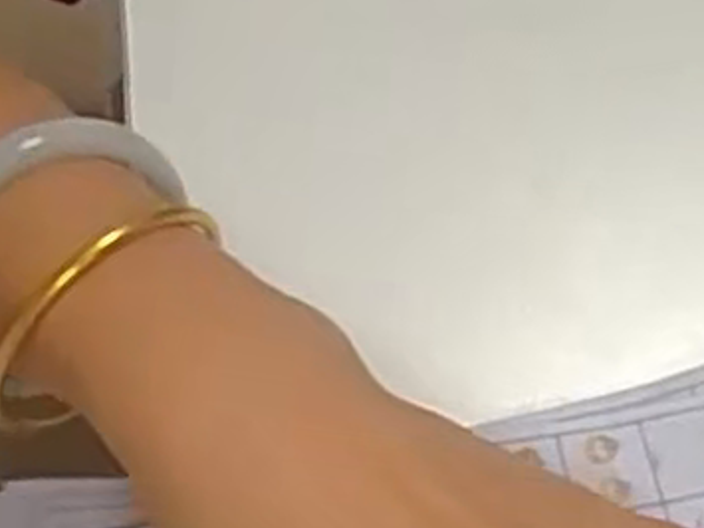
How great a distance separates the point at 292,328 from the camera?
10.60 inches

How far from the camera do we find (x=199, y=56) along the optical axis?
430 mm

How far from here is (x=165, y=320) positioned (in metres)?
0.27

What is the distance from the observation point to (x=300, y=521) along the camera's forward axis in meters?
0.24

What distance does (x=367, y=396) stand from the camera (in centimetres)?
26.3

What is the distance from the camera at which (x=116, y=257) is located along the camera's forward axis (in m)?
0.28
